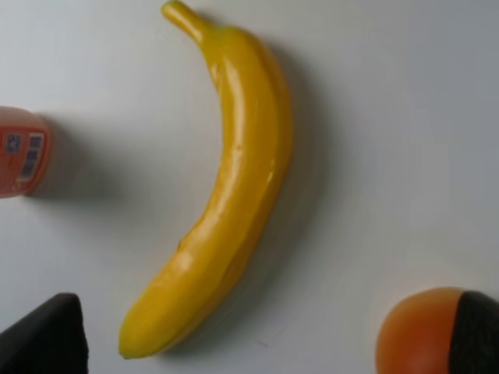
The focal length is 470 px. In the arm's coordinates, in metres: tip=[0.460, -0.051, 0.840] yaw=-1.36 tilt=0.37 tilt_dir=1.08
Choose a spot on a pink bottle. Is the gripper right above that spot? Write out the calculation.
Pink bottle: at (25, 134)
Where the gripper would land: (325, 213)
Gap right in the picture ≈ -0.156 m
Gap up in the picture ≈ 0.041 m
Picture right, in the arm's axes = (cos(yaw), sin(yaw)) = (cos(-1.36), sin(-1.36)) = (0.209, -0.978)
Picture up, in the arm's axes = (-sin(yaw), cos(yaw)) = (0.978, 0.209)
Move = gap right * picture right + gap up * picture up = -0.156 * (0.209, -0.978) + 0.041 * (0.978, 0.209) = (0.007, 0.161) m
New position = tip + move = (0.460, -0.051) + (0.007, 0.161) = (0.467, 0.110) m
Distance to move = sqrt(0.007^2 + 0.161^2) = 0.161 m
Lined up (within 0.02 m)? 0.161 >= 0.02, so no
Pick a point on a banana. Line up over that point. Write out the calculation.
Banana: at (208, 262)
Where the gripper would land: (325, 213)
Gap right in the picture ≈ -0.050 m
Gap up in the picture ≈ -0.018 m
Picture right, in the arm's axes = (cos(yaw), sin(yaw)) = (cos(-1.36), sin(-1.36)) = (0.209, -0.978)
Picture up, in the arm's axes = (-sin(yaw), cos(yaw)) = (0.978, 0.209)
Move = gap right * picture right + gap up * picture up = -0.050 * (0.209, -0.978) + (-0.018) * (0.978, 0.209) = (-0.028, 0.045) m
New position = tip + move = (0.460, -0.051) + (-0.028, 0.045) = (0.432, -0.006) m
Distance to move = sqrt((-0.028)^2 + 0.045^2) = 0.053 m
Already lined up (within 0.02 m)? 0.053 >= 0.02, so no
